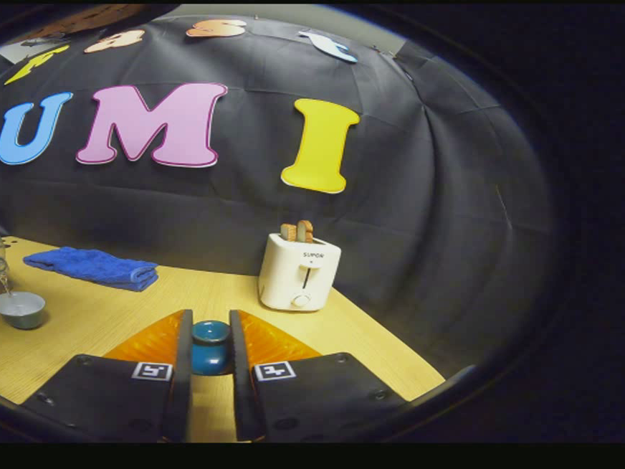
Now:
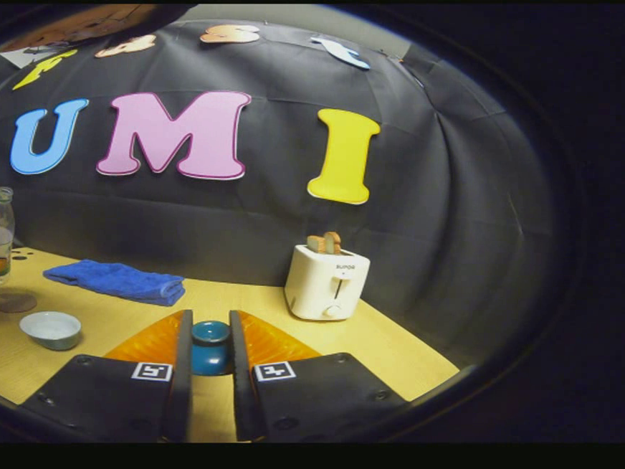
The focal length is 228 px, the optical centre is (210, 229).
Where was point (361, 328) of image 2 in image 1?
[335, 321]
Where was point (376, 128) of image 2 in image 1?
[355, 118]
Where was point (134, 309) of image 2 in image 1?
[104, 293]
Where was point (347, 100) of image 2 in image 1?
[328, 91]
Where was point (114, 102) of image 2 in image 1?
[96, 94]
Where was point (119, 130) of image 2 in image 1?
[99, 120]
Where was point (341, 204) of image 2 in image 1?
[316, 192]
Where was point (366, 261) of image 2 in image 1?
[337, 250]
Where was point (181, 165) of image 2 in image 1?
[156, 153]
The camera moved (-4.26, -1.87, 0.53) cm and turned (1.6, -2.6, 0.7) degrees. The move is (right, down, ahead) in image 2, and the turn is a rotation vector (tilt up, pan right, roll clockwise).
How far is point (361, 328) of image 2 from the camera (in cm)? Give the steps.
Same point in image 1: (335, 321)
Lens distortion: too large to triangulate
Estimated depth ≈ 33.5 cm
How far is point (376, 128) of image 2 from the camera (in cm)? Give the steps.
Same point in image 1: (355, 118)
Lens distortion: too large to triangulate
Estimated depth ≈ 46.2 cm
